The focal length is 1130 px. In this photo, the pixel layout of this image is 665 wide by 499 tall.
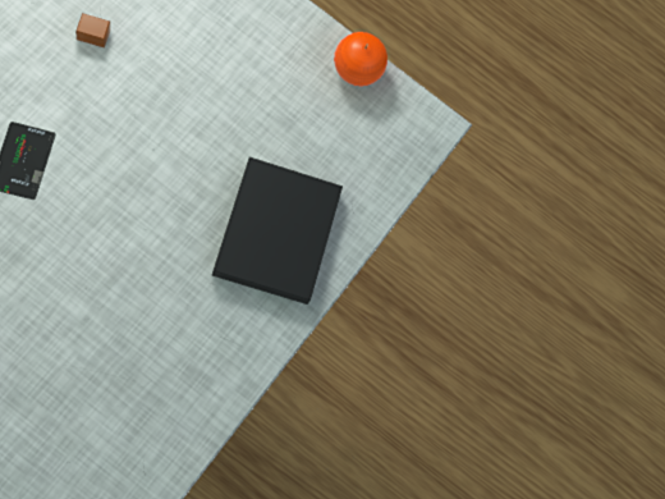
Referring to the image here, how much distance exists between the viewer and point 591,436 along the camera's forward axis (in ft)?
7.568

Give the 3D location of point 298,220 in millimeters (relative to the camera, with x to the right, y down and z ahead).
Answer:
(-40, -34, 1324)

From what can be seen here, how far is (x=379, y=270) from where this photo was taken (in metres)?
2.328

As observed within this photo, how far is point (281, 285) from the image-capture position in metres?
1.299

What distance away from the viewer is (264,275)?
51.13 inches

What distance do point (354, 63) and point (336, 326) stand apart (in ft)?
3.274

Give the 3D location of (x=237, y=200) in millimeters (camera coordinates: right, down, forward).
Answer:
(-111, -57, 1318)

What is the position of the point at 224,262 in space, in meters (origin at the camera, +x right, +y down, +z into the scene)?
(-0.123, 0.015, 1.295)

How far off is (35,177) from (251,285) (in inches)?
10.93

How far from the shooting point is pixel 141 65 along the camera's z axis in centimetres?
137.0

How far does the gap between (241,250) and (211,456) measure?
9.15 inches

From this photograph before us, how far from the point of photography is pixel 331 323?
2281 millimetres

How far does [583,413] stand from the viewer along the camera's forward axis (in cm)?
231.8

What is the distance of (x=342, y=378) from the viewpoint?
2.254 meters

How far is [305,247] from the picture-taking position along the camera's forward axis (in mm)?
1316
